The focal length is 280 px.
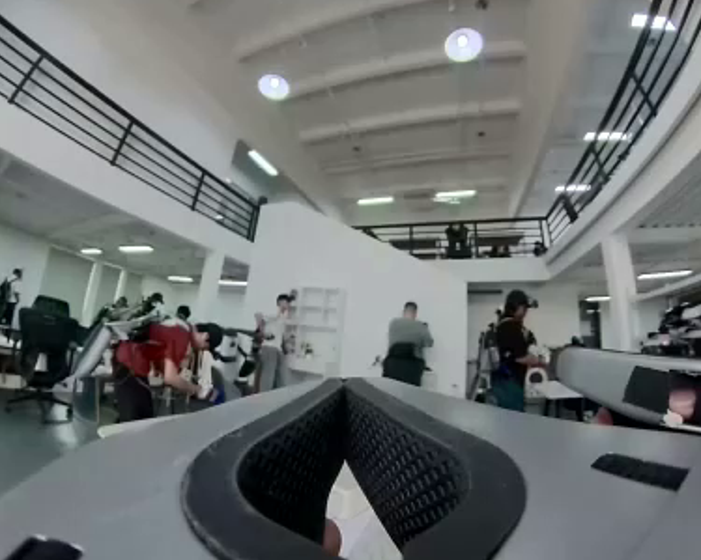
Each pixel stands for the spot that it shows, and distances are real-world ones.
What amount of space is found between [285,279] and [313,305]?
2.360 feet

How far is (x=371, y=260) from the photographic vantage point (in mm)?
4422

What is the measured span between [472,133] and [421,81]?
6.493 ft

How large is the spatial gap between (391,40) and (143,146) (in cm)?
451.5

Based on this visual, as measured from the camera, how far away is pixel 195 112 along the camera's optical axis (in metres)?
3.814

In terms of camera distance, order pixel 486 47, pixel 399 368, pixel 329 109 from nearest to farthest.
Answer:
pixel 399 368 → pixel 486 47 → pixel 329 109

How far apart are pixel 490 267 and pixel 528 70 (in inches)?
154.59

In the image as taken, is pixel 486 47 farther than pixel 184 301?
No

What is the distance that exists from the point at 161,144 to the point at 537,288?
7.489 meters

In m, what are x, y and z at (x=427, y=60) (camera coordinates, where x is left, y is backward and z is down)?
(-1.460, -4.200, -3.977)

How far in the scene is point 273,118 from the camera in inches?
221.58

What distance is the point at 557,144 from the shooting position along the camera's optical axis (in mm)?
5662

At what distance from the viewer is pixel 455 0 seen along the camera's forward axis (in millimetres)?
3094

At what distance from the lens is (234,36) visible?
149.23 inches

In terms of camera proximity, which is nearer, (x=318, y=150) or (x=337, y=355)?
(x=337, y=355)

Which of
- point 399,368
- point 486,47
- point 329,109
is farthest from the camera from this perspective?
point 329,109

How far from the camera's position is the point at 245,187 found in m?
7.023

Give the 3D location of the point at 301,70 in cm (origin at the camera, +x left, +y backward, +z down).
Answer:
(95.4, -468.9, -418.6)

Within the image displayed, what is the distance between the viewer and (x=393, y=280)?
4.272 m

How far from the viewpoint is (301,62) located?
4.515 meters

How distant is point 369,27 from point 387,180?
468.1 centimetres

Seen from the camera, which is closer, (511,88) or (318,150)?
(511,88)

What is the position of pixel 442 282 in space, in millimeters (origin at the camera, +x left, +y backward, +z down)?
(-1345, -4098, 56)
